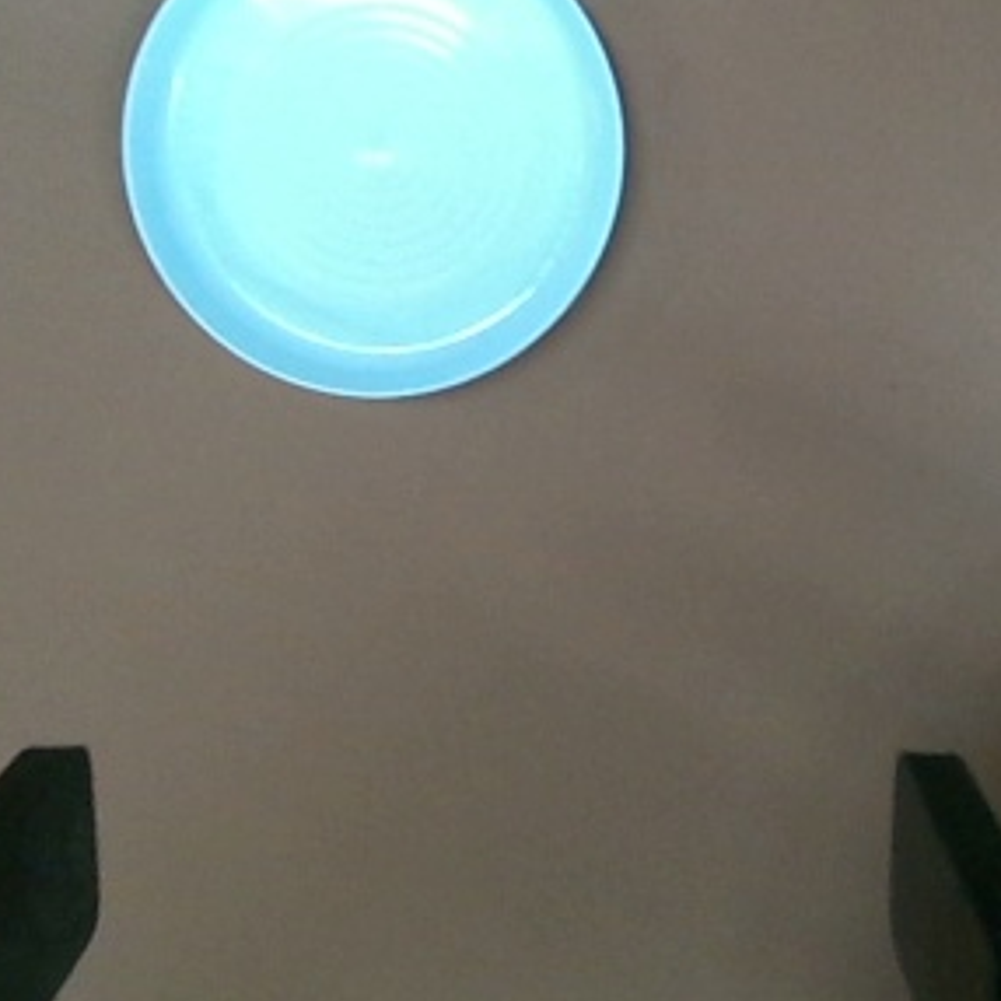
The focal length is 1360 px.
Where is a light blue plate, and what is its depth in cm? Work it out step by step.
Location: (369, 106)
Opposite edges: (124, 147), (621, 147)
Apparent size = 621 - 124 = 497 px
True size: about 18.5 cm
Depth = focal length * true size / apparent size = 1360 * 18.5 / 497 = 50.6 cm
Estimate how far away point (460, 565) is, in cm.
54.2
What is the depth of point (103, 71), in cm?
51.7
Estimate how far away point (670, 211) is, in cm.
52.4
